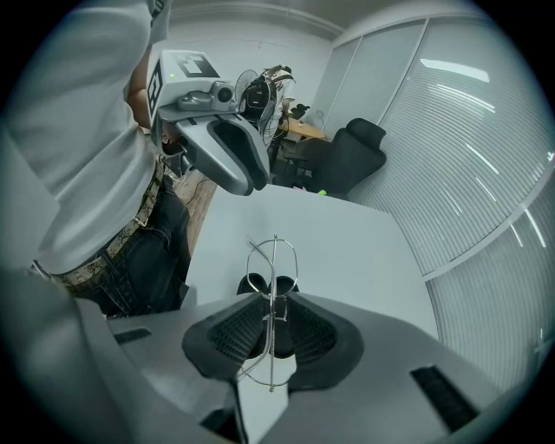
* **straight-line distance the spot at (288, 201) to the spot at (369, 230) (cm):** 39
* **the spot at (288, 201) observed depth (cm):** 48
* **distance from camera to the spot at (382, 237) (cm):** 51
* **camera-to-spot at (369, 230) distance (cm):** 51
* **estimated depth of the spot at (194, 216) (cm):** 117
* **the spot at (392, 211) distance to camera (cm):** 68
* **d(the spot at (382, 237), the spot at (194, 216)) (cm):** 148
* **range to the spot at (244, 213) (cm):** 39
